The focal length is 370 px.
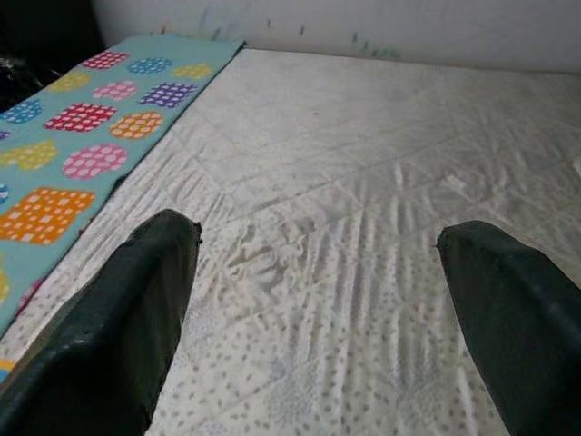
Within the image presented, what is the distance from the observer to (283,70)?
1143 mm

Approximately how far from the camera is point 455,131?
878 millimetres

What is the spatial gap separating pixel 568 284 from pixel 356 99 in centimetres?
99.2

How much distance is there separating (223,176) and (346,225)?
267mm

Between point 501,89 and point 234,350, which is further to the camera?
point 501,89

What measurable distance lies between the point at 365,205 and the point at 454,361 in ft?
0.986

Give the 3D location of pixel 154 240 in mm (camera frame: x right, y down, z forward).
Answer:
(-29, 5, 79)

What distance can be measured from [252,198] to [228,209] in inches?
2.05

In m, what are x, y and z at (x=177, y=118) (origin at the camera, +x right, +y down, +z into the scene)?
(-0.280, -0.237, 0.916)

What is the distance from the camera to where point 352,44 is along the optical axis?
1.232 metres

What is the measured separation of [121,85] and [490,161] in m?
0.963

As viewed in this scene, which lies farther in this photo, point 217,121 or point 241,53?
point 241,53

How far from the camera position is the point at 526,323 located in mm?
68

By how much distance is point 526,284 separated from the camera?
0.068 m

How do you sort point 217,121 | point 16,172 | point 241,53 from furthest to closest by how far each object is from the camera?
point 241,53
point 217,121
point 16,172

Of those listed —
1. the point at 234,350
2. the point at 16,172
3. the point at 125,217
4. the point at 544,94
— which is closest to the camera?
the point at 234,350

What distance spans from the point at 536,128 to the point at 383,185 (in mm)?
470

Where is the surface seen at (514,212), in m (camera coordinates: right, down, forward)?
(0.405, -0.004, 0.671)

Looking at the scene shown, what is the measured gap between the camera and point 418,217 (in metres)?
0.656

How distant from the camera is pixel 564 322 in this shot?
0.061 m

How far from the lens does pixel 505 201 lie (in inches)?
27.24

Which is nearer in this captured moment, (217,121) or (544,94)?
(217,121)

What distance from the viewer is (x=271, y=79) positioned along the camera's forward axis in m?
1.090
